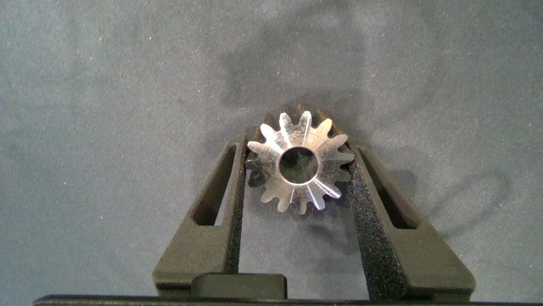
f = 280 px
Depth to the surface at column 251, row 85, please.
~12.1 cm
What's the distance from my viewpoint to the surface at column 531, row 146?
~12.6 cm
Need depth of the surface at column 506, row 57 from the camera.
~11.6 cm
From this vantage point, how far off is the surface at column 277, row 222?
~14.1 cm
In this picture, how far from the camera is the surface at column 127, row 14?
~11.4 cm
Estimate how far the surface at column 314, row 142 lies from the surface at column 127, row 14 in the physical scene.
~9.4 cm
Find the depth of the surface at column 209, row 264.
~6.7 cm
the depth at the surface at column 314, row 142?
~10.7 cm
